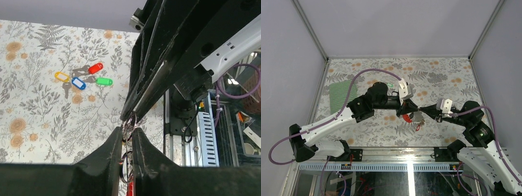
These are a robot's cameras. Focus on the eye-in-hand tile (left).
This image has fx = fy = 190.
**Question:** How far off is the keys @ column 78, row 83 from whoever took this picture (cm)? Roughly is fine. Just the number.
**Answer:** 53

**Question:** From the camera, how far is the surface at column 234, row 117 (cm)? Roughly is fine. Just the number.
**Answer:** 71

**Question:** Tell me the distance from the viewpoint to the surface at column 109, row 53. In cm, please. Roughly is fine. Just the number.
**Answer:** 61

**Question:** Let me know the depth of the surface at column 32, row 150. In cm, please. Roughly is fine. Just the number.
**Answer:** 44

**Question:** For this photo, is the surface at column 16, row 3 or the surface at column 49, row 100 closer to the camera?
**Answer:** surface at column 49, row 100

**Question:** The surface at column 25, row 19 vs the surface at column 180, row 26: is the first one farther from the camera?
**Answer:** Yep.

